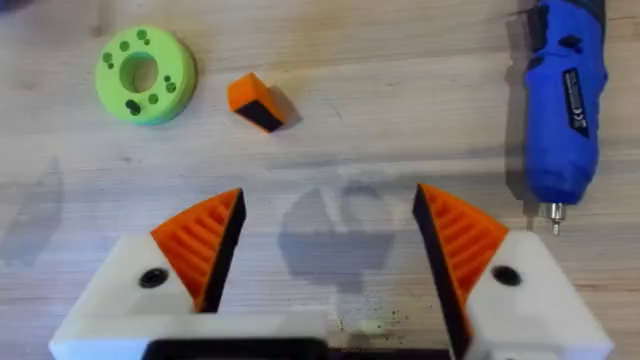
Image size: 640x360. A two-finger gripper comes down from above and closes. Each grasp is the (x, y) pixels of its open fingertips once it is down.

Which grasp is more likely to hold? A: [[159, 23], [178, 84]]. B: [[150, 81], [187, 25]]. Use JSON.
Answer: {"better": "B", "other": "finger_hits_object"}

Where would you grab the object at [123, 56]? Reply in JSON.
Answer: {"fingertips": [[115, 132], [152, 75]]}

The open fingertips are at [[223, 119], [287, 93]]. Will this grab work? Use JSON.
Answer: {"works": true}

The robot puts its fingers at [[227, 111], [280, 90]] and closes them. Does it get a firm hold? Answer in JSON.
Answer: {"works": true}

